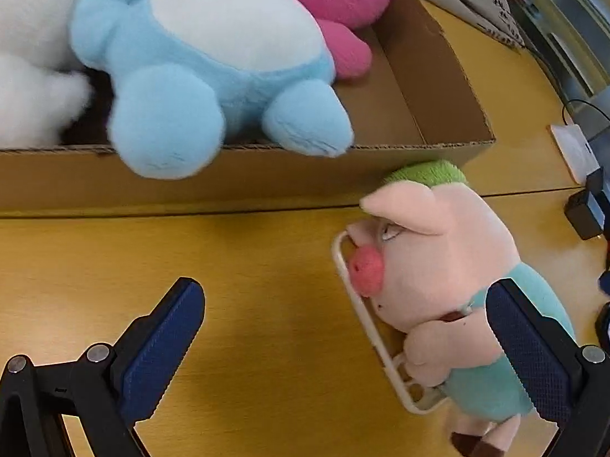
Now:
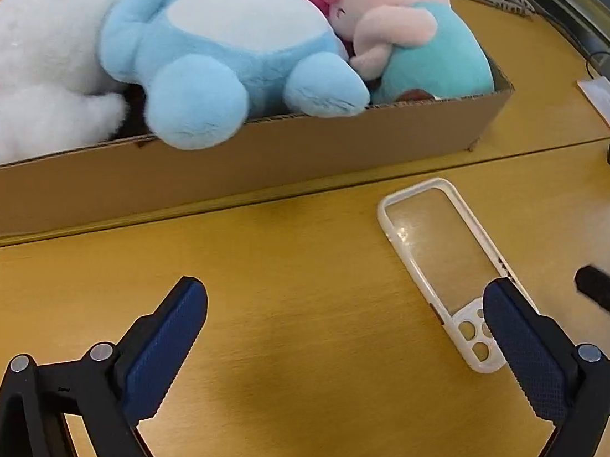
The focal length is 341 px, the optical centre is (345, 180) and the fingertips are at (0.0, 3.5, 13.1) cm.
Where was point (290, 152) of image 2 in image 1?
[258, 178]
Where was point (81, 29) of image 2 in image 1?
out of view
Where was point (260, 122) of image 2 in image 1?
[233, 149]
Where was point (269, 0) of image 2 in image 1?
[265, 8]
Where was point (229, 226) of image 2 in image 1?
[185, 237]
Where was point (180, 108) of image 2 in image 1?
[147, 131]
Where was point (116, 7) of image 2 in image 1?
out of view
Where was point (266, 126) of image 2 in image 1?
[239, 154]
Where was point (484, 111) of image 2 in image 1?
[459, 157]
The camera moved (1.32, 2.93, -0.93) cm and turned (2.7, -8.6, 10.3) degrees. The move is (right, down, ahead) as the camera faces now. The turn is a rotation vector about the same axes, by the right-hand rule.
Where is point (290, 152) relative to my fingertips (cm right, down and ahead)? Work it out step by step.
Match in image 1: (258, 178)
Lens distortion: small
Corrected for the turn = (258, 178) rotated by (-2.7, 8.6, -10.3) degrees = (313, 205)
Parallax in y = 205 - 152 = 53 px
Pixels from centre = 205 - 180 = 25 px
Depth = (focal length * move down - pixels from centre * move ahead) / parallax = (341 * 2.93 - 25 * (-0.93)) / 53 = (999.13 - (-23.25)) / 53 = 1022.38 / 53 = 19.3 cm
Right of the camera = (x - centre x) * depth / focal length = (290 - 345) * 19.3 / 341 = -3.1 cm
Down from the camera = (y - centre y) * depth / focal length = (152 - 180) * 19.3 / 341 = -1.6 cm
Offset = (right, down, depth) - fingertips = (-3.1, -1.6, 19.3) - (0.0, 3.5, 13.1) = (-3.1, -5.1, 6.2) cm
Would the fingertips close on that exact spot? no
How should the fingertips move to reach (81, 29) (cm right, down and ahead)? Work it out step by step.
Match in image 1: out of view, so can't triangulate
Estimated depth ~ 14.6 cm
Right of the camera ~ -16.2 cm
Down from the camera ~ -9.3 cm
Offset = (right, down, depth) - fingertips = (-16.2, -9.3, 14.6) - (0.0, 3.5, 13.1) = (-16.2, -12.8, 1.5) cm
Would the fingertips close on that exact spot? no
